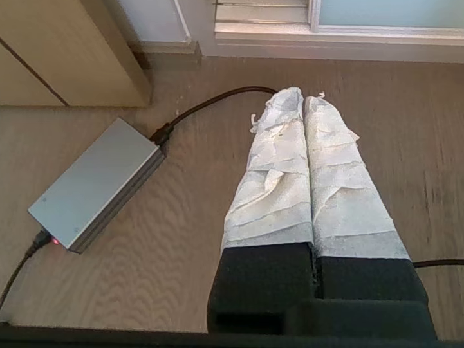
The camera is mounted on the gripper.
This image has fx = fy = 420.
How wide should I open the fingers to get around the small grey box seen at column 91, row 191?
That'd be about 109 millimeters.
Could you estimate how far the small grey box seen at column 91, row 191 is from the camera?
Roughly 683 millimeters.
Compute the real length of the small grey box seen at column 91, row 191.
I make the small grey box seen at column 91, row 191 about 207 millimeters.
